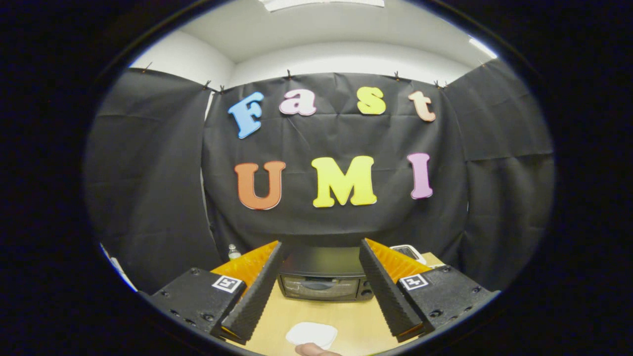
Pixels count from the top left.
How far away from the viewer does the black toaster oven at [324, 282] sit in cm?
Answer: Close to 41.0 cm.
How far away from the viewer does the point at [231, 276] sit in cm?
Answer: Close to 7.4 cm.
How far away from the viewer does the point at [310, 80] sit in cm?
Answer: Close to 91.0 cm.
How far away from the viewer does the point at [323, 294] sit in cm?
Answer: Close to 43.2 cm.
How far away from the viewer does the point at [308, 150] sit in cm?
Answer: Close to 90.3 cm.
How far away from the viewer does the point at [335, 118] sit in cm?
Answer: Close to 89.0 cm.
Taking 62 cm as the threshold, is the point at [291, 277] beyond it from the camera? (Y/N)
Answer: N
